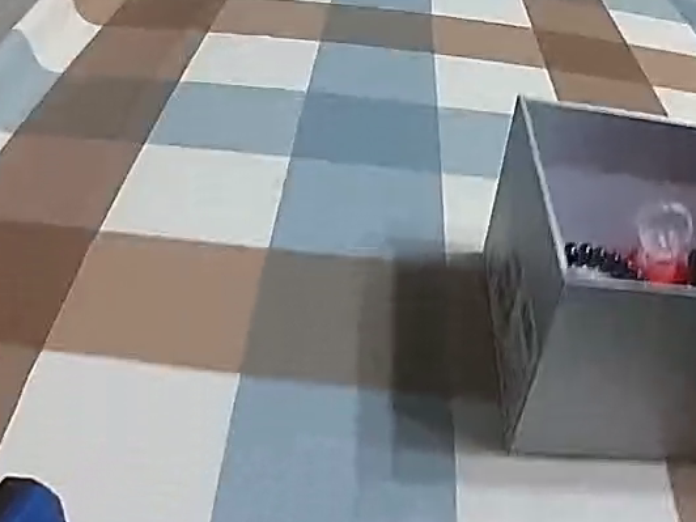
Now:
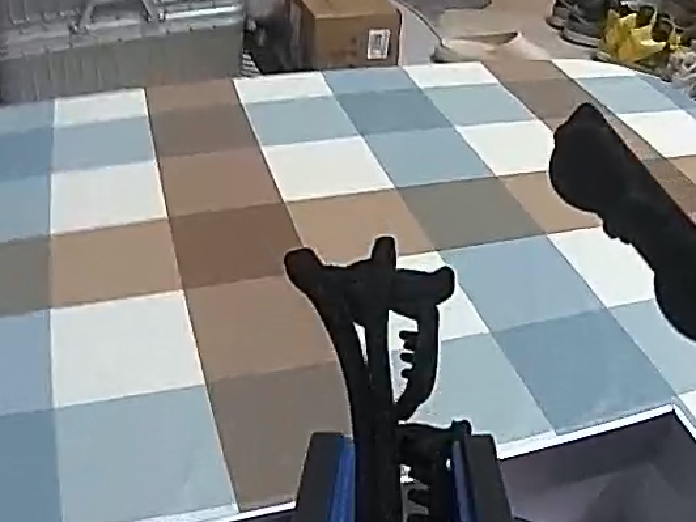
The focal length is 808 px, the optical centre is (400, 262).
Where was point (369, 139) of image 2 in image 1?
[695, 28]
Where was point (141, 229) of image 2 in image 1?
[510, 28]
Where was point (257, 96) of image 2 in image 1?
out of view
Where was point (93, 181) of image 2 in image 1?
out of view
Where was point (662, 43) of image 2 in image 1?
out of view
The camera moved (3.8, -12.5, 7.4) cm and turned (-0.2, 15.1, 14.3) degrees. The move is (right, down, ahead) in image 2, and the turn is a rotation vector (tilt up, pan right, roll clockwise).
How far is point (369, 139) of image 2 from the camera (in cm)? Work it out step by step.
Match in image 1: (695, 28)
Lens distortion: too large to triangulate
Depth ≈ 50.1 cm
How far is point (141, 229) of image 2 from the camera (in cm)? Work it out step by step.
Match in image 1: (510, 28)
Lens distortion: too large to triangulate
Depth ≈ 40.4 cm
